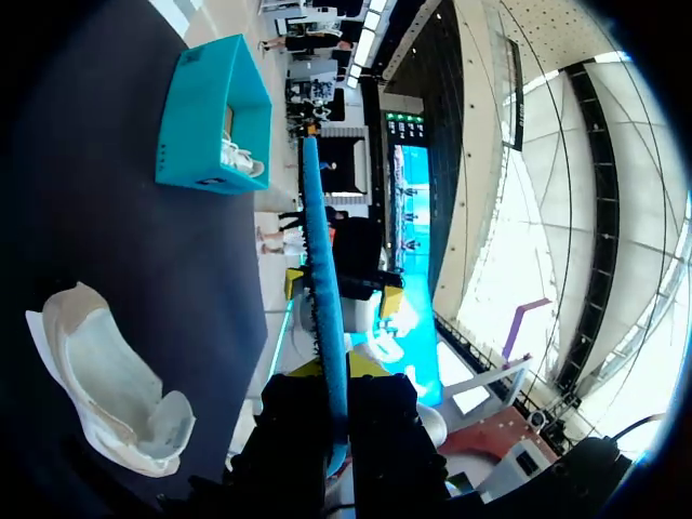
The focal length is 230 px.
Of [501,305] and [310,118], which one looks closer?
[501,305]

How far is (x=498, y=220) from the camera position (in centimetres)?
470.9

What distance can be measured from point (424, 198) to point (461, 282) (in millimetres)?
3037

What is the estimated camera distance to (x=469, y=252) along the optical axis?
5.64 meters

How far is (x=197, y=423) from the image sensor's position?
31.7 centimetres

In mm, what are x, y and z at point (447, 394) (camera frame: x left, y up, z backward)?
(-978, -1221, -1757)

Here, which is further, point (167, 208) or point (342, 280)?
point (167, 208)

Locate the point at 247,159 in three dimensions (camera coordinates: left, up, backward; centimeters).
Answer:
(24.1, 26.4, -49.2)

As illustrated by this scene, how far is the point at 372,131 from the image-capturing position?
6.79m

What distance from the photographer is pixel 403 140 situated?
21.929 feet

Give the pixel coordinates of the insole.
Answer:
[321, 271]

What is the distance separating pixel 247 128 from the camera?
58.0 cm

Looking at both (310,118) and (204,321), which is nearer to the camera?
(204,321)

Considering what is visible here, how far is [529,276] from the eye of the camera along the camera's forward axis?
3.76 m

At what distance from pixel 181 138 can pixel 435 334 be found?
174.6 centimetres

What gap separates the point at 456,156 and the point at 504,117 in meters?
1.90

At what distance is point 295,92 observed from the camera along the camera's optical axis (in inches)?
209.62

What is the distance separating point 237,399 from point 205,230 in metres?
0.49
